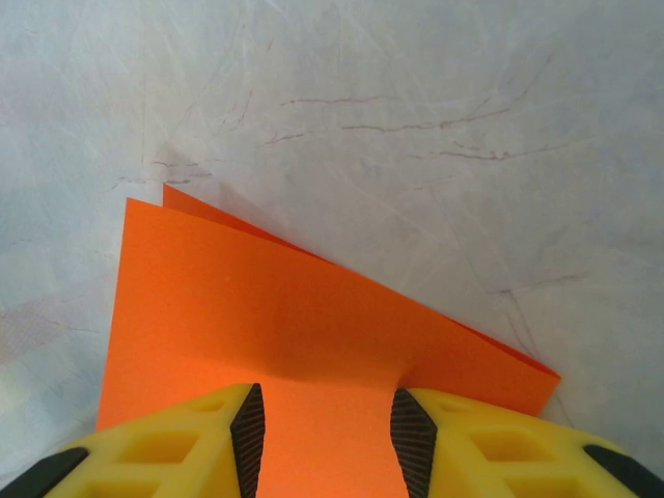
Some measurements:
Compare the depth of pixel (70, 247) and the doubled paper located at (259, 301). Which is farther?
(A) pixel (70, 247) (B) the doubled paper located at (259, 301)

(A)

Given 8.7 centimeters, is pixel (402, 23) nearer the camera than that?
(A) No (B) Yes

(B)

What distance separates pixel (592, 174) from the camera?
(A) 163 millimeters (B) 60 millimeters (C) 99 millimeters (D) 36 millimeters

(B)

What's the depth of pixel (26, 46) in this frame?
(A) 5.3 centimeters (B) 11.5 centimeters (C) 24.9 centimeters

(B)

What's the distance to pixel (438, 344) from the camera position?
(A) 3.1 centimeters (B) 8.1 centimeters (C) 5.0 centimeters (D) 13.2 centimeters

(B)

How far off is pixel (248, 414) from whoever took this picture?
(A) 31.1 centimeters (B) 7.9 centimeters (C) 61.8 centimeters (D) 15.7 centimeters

(B)

